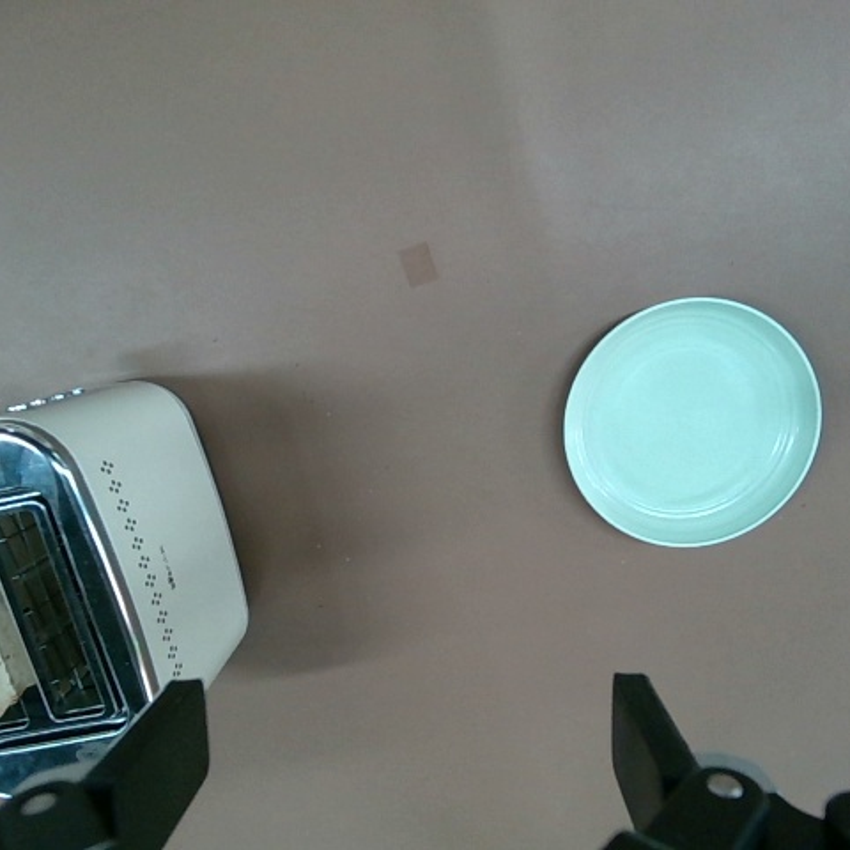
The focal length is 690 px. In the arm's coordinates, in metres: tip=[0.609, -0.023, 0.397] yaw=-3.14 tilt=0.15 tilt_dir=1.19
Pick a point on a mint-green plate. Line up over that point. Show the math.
Mint-green plate: at (693, 408)
Where the gripper would land: (473, 394)
Error right in the image ~ 0.176 m
Error up in the image ~ -0.011 m
Image right, in the arm's axes = (cos(yaw), sin(yaw)) = (cos(-3.14), sin(-3.14)) = (-1.000, -0.002)
Image up, in the arm's axes = (-sin(yaw), cos(yaw)) = (0.002, -1.000)
Move = error right * image right + error up * image up = 0.176 * (-1.000, -0.002) + (-0.011) * (0.002, -1.000) = (-0.176, 0.011) m
New position = tip + move = (0.609, -0.023) + (-0.176, 0.011) = (0.433, -0.012) m
Distance to move = sqrt((-0.176)**2 + 0.011**2) = 0.176 m
Lined up before moving (within 0.02 m)? 0.176 >= 0.02, so no
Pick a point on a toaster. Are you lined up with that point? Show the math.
Toaster: at (80, 487)
Where the gripper would land: (473, 394)
Error right in the image ~ -0.225 m
Error up in the image ~ -0.022 m
Image right, in the arm's axes = (cos(yaw), sin(yaw)) = (cos(-3.14), sin(-3.14)) = (-1.000, -0.002)
Image up, in the arm's axes = (-sin(yaw), cos(yaw)) = (0.002, -1.000)
Move = error right * image right + error up * image up = -0.225 * (-1.000, -0.002) + (-0.022) * (0.002, -1.000) = (0.225, 0.022) m
New position = tip + move = (0.609, -0.023) + (0.225, 0.022) = (0.834, -0.001) m
Distance to move = sqrt(0.225**2 + 0.022**2) = 0.226 m
Lined up (within 0.02 m)? 0.226 >= 0.02, so no
